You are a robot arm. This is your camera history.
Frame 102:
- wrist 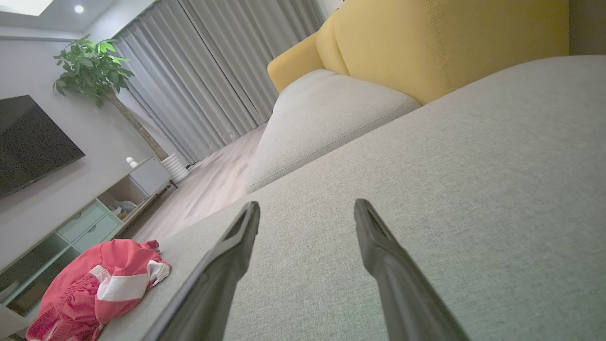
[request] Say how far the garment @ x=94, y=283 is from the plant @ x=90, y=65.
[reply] ~11.1 ft
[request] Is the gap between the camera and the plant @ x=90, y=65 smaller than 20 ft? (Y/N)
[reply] Y
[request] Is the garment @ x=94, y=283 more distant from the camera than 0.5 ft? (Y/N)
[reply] Y
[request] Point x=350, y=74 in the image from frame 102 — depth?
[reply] Estimated at 4.9 ft.
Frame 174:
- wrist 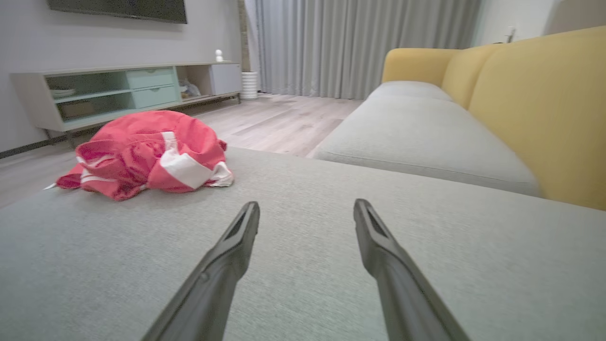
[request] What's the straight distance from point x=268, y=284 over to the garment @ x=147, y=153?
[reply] About 0.9 ft apart.
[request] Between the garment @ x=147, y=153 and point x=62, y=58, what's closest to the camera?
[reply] Going with the garment @ x=147, y=153.
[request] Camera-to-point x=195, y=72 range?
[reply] Around 8.5 ft.
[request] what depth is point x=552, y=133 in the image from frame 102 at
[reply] Maybe 0.7 ft.
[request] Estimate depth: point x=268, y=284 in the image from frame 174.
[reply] I'd say 0.7 ft.
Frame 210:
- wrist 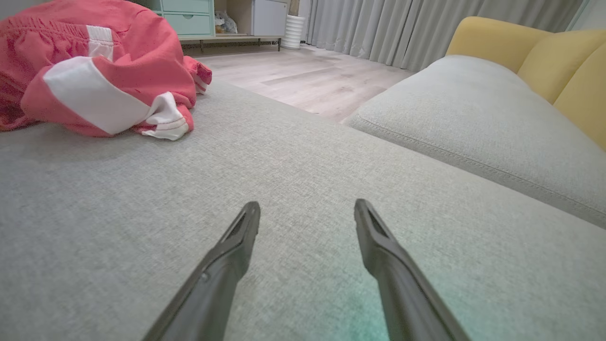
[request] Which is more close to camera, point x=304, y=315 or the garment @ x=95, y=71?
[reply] It's point x=304, y=315.
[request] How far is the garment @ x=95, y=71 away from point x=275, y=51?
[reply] Roughly 10.1 ft.
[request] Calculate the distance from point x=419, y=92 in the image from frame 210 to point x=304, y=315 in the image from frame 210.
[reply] ~2.1 ft
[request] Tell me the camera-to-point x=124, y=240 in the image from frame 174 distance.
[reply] Roughly 0.9 ft from the viewpoint.
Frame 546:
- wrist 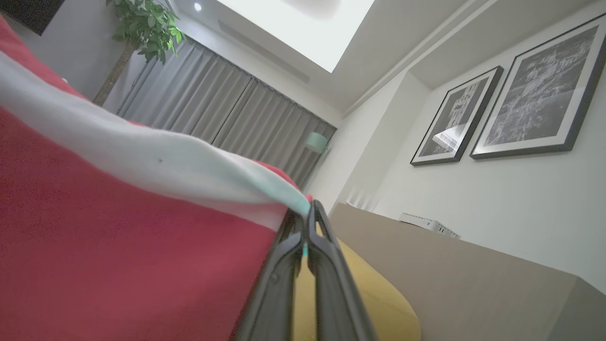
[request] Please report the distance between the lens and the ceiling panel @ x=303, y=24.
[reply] It's roughly 8.1 ft from the lens.
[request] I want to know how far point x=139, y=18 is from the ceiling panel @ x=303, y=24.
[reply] Roughly 6.2 ft in a straight line.
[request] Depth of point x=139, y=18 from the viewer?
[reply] 8.5 ft or so.
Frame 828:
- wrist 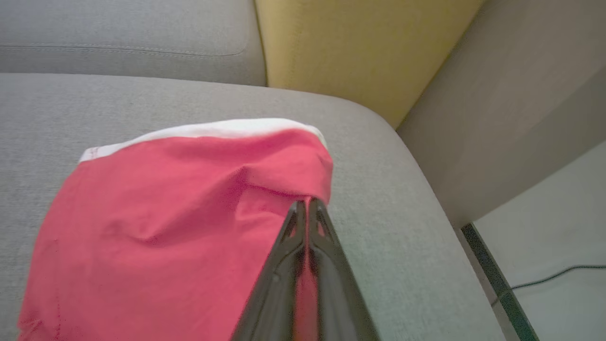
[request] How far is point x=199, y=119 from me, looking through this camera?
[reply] 0.8 ft from the camera.
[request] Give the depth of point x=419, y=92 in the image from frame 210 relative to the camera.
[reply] Roughly 1.9 ft.
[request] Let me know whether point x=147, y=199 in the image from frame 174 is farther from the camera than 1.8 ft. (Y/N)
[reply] N
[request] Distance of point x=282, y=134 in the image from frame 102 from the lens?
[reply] Roughly 2.7 ft from the viewpoint.
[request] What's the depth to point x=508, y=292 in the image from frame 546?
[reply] Around 1.6 ft.
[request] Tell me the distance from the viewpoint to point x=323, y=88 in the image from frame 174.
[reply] Looks like 12.2 ft.
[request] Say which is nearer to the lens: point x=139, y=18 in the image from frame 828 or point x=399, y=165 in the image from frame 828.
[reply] The nearer one is point x=399, y=165 in the image from frame 828.
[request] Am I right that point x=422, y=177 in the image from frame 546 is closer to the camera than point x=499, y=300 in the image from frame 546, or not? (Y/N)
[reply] N
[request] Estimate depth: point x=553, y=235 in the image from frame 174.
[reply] 0.9 ft.
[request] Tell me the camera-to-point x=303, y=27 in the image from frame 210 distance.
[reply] The depth is 10.8 ft.
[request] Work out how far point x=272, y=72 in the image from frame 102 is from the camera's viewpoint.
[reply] The camera is 8.9 ft from point x=272, y=72 in the image from frame 102.
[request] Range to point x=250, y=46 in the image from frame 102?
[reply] Point x=250, y=46 in the image from frame 102 sits about 10.8 ft away.
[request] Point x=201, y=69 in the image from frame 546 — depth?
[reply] Around 11.7 ft.
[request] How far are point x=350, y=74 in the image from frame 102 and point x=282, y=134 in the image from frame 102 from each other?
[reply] 3.0 ft
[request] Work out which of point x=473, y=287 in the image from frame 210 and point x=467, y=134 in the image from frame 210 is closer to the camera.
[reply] The closer one is point x=473, y=287 in the image from frame 210.
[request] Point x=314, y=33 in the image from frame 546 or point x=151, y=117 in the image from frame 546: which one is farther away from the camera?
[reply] The farther one is point x=151, y=117 in the image from frame 546.
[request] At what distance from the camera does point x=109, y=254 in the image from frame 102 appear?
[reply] I'd estimate 1.4 ft.
